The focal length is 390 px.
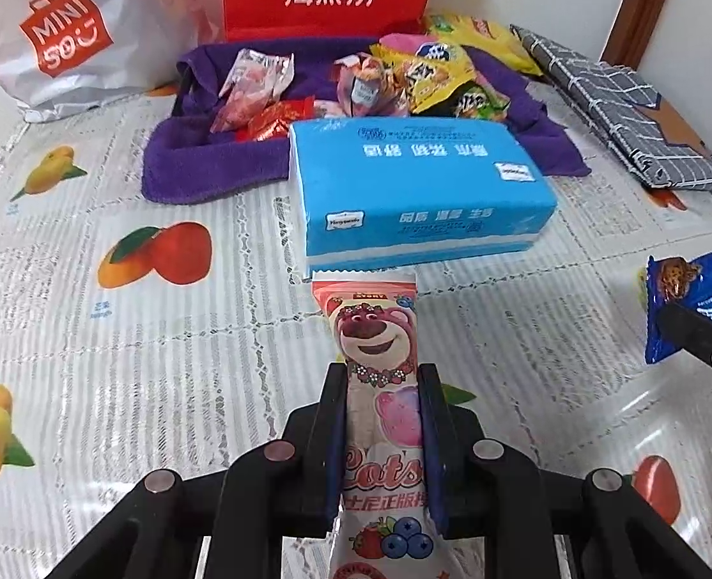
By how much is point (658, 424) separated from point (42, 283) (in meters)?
0.421

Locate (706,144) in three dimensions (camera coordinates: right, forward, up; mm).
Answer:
(564, 411, 230)

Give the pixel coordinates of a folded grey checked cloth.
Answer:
[623,112]

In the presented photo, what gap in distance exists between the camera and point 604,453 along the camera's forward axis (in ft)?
0.581

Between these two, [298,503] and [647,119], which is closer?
[298,503]

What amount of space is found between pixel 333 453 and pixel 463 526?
33 mm

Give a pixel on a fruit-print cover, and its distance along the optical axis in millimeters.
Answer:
(98, 341), 193 millimeters

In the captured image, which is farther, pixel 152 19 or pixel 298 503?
pixel 152 19

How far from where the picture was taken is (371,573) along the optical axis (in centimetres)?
7.3

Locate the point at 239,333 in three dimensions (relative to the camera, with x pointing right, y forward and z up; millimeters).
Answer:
(-64, 207, -24)

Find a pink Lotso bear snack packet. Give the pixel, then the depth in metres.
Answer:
[378,341], 0.113 metres

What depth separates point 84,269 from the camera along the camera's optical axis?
0.718 feet

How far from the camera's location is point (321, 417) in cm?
9.1

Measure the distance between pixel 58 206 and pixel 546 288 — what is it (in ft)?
1.238

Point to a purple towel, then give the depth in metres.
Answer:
[196,157], 0.235 metres

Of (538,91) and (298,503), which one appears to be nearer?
(298,503)

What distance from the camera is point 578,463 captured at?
0.572 ft

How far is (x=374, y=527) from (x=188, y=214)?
23.5 cm

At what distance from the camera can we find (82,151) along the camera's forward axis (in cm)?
28.5

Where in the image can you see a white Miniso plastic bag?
(61, 4)

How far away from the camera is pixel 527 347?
216 millimetres

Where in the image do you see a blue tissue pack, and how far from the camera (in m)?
(420, 183), 0.201 m

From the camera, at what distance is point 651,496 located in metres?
0.160
